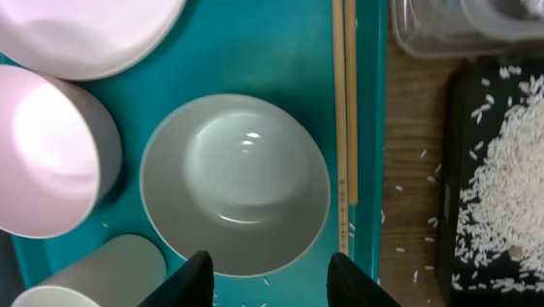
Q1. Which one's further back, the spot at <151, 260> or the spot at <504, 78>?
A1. Comparing the spot at <504, 78> and the spot at <151, 260>, the more distant object is the spot at <151, 260>.

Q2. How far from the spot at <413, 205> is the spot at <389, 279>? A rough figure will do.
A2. Going straight from the spot at <389, 279> to the spot at <413, 205> covers 65mm.

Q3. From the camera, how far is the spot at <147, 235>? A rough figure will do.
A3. In camera coordinates, the spot at <147, 235> has a depth of 265mm.

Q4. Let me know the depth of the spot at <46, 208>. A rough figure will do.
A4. The depth of the spot at <46, 208> is 238mm.

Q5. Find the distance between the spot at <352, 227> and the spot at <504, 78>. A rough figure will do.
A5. Taking depth into account, the spot at <352, 227> and the spot at <504, 78> are 143mm apart.

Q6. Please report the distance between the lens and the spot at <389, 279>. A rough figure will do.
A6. From the viewpoint of this photo, the spot at <389, 279> is 252mm away.

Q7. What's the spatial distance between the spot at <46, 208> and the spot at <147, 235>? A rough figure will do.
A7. Going straight from the spot at <46, 208> to the spot at <147, 235> covers 79mm.

